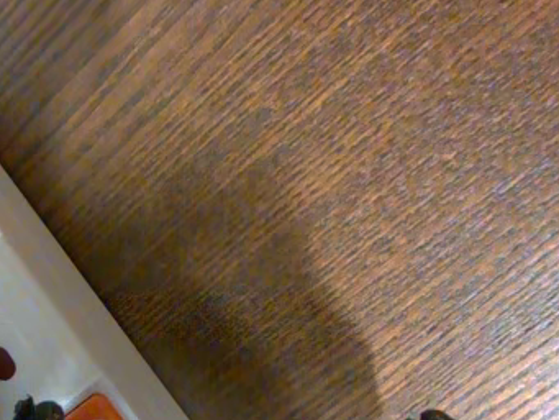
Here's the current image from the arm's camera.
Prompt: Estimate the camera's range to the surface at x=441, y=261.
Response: 0.110 m

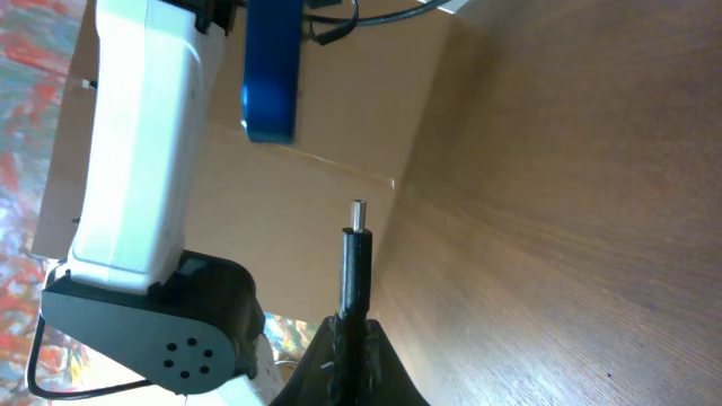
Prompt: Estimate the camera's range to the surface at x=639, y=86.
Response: 0.304 m

